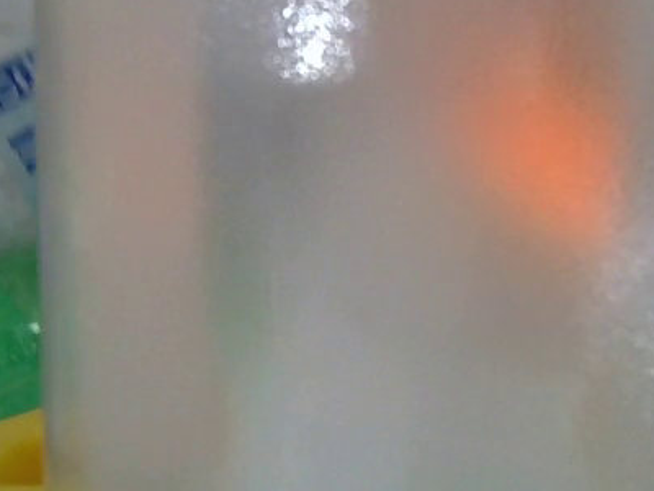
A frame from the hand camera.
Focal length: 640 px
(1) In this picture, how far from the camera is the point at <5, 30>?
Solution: About 28.9 cm
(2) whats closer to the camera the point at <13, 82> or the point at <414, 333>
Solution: The point at <414, 333>
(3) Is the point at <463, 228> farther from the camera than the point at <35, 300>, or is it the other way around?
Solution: The point at <35, 300>
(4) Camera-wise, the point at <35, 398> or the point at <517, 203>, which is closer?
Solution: The point at <517, 203>
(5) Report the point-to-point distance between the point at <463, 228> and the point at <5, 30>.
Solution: About 29.5 cm
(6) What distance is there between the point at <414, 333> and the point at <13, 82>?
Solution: About 20.3 cm
